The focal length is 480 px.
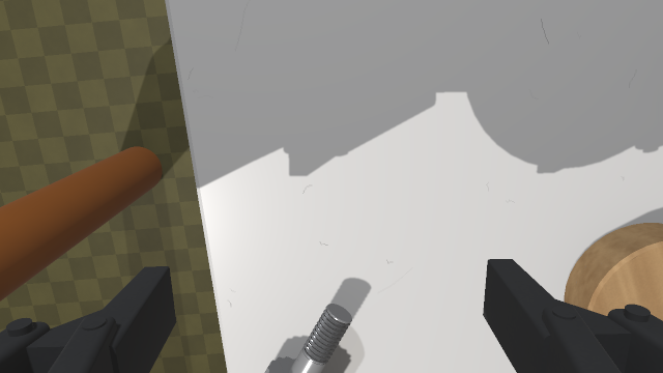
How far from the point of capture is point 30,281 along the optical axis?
1.02 m

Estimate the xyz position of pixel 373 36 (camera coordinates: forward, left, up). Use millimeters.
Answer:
(177, -15, 55)

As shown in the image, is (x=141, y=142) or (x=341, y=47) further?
(x=141, y=142)

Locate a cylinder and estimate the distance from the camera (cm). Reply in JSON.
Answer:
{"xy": [621, 271], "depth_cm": 18.0}

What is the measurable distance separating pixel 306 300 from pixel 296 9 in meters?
0.12

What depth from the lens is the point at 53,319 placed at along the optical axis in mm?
1041

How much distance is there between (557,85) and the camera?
18.2 centimetres

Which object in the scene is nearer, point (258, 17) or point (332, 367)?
point (258, 17)

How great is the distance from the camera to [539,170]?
0.625 ft

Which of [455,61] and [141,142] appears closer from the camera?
[455,61]

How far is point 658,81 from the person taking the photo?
18.1cm

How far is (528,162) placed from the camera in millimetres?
190

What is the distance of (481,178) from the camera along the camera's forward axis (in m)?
0.19

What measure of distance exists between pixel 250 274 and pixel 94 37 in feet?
2.80

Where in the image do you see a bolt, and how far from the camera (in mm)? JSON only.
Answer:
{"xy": [317, 343], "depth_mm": 190}

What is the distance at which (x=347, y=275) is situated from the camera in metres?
0.20

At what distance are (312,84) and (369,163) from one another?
38mm

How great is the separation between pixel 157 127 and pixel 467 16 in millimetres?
850

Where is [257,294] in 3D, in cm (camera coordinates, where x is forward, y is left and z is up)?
(20.5, 3.2, -4.6)
